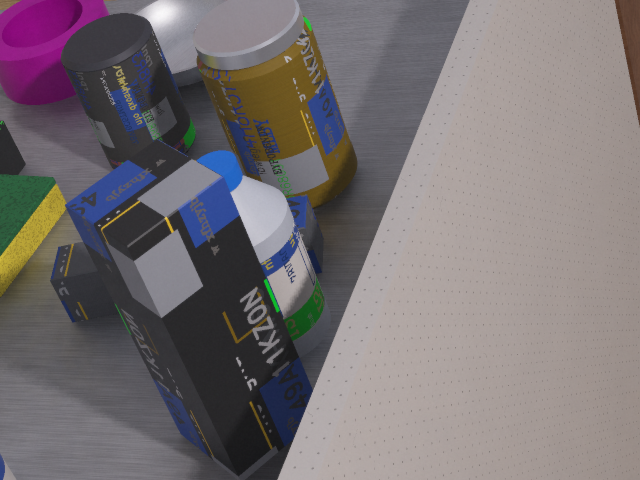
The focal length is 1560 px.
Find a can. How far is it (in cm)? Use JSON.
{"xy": [126, 87], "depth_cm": 117.4}
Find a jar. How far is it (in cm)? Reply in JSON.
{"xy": [275, 98], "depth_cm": 106.6}
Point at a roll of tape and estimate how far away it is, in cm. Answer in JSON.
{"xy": [41, 62], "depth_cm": 133.0}
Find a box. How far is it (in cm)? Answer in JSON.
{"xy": [196, 304], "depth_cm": 87.4}
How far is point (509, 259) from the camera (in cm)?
103.3
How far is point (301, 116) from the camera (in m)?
1.08
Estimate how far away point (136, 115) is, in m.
1.19
